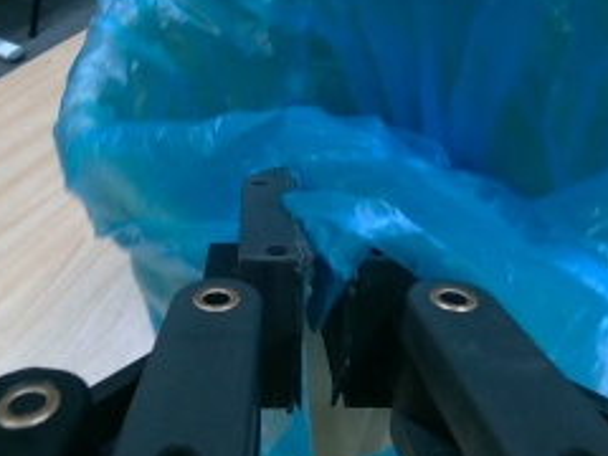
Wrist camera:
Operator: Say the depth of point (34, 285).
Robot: 36.2 centimetres
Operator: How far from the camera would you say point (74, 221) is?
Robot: 40.3 centimetres
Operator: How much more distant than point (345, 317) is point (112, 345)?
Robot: 24.6 centimetres
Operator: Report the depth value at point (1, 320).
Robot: 34.1 centimetres
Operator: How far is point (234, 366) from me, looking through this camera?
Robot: 6.0 centimetres
